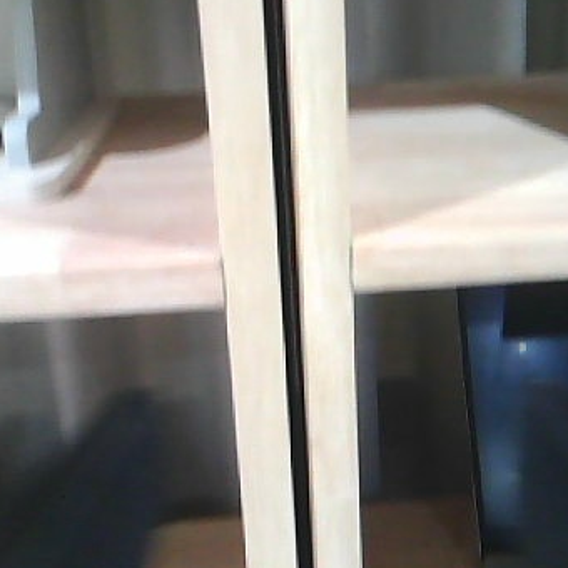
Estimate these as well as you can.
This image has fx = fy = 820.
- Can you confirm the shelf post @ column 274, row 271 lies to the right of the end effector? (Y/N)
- N
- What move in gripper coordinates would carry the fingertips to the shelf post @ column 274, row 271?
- left: 1.8 cm / down: 3.6 cm / forward: 14.0 cm
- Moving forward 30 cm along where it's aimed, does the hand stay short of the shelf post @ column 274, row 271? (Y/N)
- N
